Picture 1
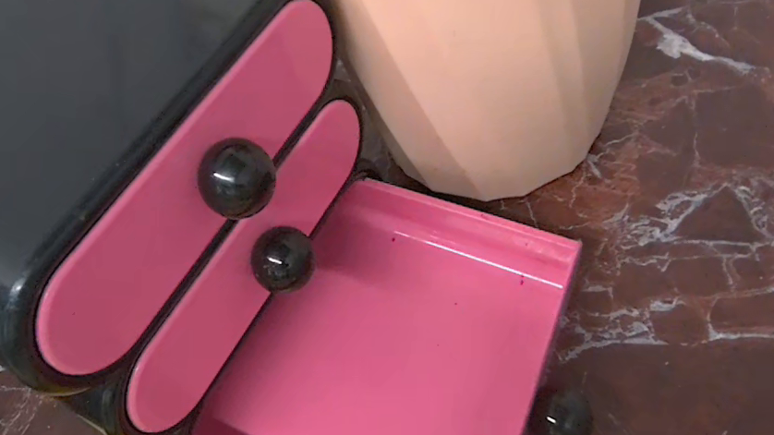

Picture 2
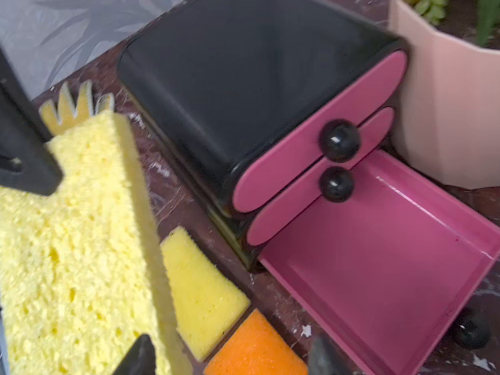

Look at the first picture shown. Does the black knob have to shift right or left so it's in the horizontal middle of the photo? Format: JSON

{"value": "right"}

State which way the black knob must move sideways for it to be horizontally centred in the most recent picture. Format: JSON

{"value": "left"}

